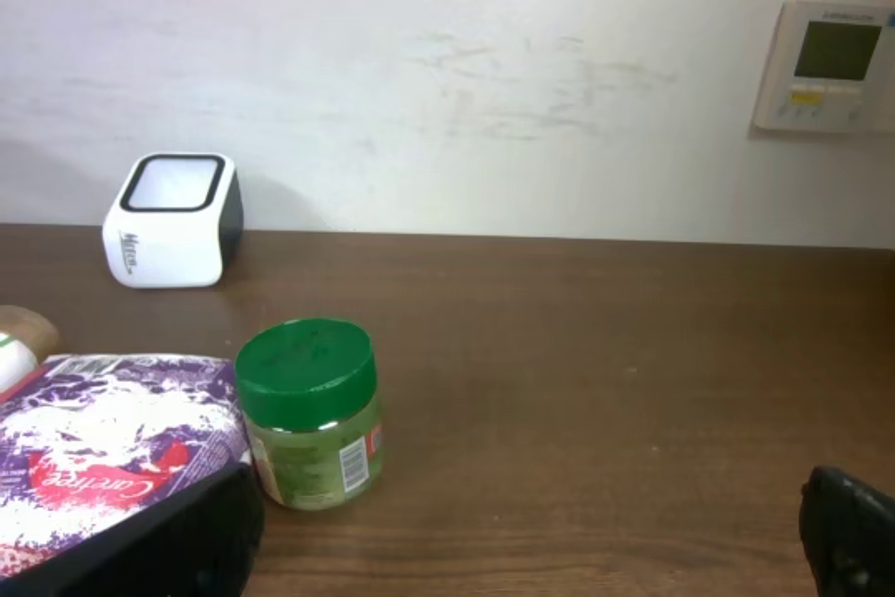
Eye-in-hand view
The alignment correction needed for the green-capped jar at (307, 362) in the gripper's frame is 109 mm left and 69 mm down.
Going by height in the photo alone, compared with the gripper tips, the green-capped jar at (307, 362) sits higher.
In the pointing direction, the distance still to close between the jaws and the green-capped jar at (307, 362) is 155 mm.
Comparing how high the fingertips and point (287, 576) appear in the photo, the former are higher.
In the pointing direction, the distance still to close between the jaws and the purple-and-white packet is 128 mm.
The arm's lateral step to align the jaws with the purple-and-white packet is 190 mm left.
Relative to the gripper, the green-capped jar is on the left.
